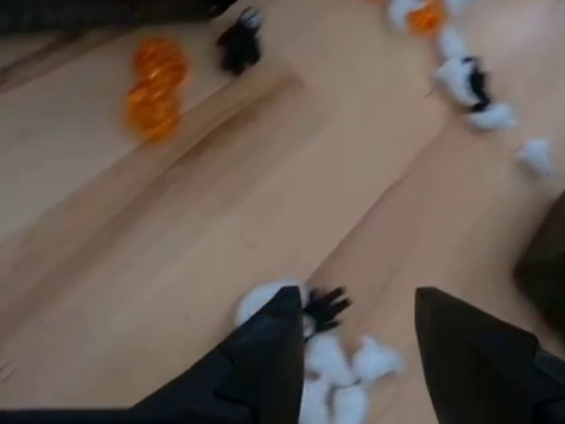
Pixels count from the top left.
Approach-axis distance from fingertips to the tiny translucent orange pumpkin trinket at <427, 18>, please. Measure in millimeters. Estimated 227 millimeters.
The tiny translucent orange pumpkin trinket at <427, 18> — how much sideways and how much up or down to line up? Measure in millimeters. Jog 53 millimeters to the right and 77 millimeters up.
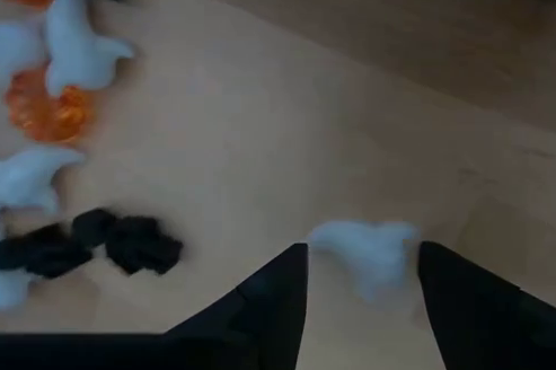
Approach-axis distance from fingertips to the white ghost at <86, 53>, please. Measure in millimeters. Estimated 18 millimeters.
The white ghost at <86, 53> — how much sideways and how much up or down to line up? Measure in millimeters. Jog 82 millimeters to the left and 55 millimeters up.
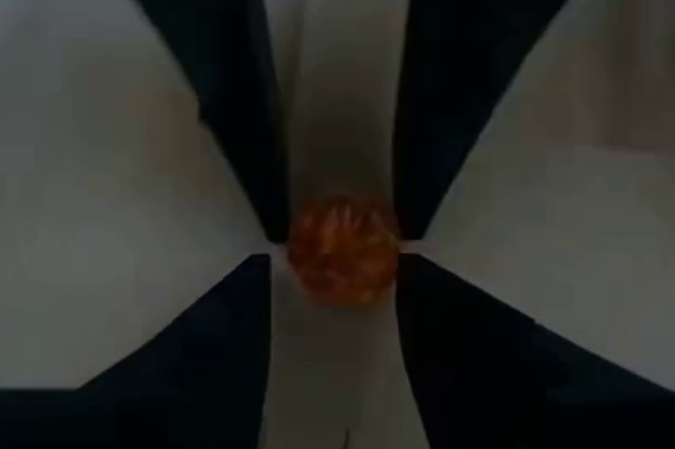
The tiny orange pumpkin trinket at <346, 240> — how much sideways and how much up or down to line up? Measure in millimeters. Jog 1 millimeter to the right and 9 millimeters up.
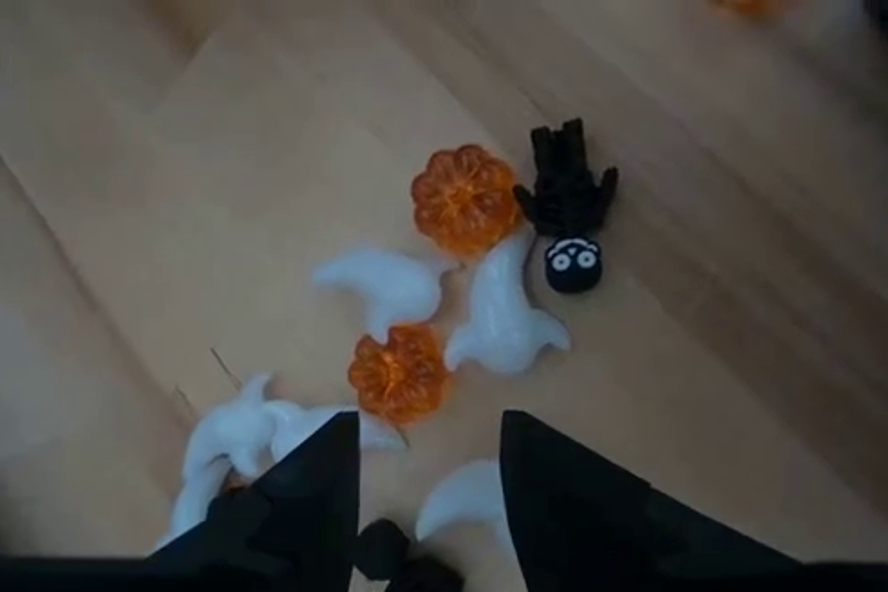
The small black figure trinket at <566, 201> — how much sideways and how much up or down to line up? Measure in millimeters. Jog 28 millimeters to the right and 37 millimeters up.
